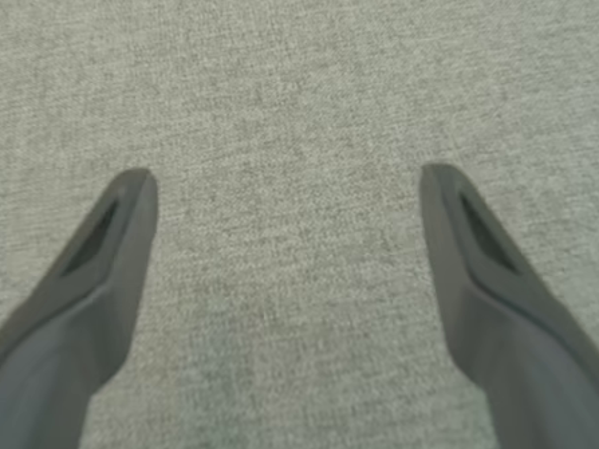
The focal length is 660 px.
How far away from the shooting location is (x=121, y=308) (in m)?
0.09

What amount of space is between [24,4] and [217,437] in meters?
0.15

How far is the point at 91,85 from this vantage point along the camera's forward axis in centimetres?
17.5

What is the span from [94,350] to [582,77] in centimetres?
13.9

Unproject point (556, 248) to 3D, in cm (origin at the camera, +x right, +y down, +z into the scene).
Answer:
(5.3, 0.5, 14.2)

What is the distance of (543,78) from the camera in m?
0.17

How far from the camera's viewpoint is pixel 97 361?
0.08m

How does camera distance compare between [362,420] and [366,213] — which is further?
[366,213]

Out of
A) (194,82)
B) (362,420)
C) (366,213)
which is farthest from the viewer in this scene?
(194,82)

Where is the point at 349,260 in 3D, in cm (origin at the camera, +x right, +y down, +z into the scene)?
(1.0, 0.7, 14.3)

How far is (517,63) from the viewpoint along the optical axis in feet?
0.56

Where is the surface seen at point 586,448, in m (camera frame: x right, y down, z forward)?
(0.028, 0.022, 0.069)

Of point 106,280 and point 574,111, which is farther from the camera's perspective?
point 574,111

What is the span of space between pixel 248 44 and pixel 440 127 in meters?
0.06

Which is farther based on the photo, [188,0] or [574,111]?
[188,0]

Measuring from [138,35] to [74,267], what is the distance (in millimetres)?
117

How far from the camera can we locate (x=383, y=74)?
0.17 meters

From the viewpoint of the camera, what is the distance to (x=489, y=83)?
167 millimetres

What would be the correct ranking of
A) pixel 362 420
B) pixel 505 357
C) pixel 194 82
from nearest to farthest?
pixel 505 357 → pixel 362 420 → pixel 194 82

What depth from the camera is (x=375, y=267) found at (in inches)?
5.58

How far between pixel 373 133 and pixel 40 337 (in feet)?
0.34

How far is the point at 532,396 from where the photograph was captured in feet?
0.25

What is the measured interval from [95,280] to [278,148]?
83mm
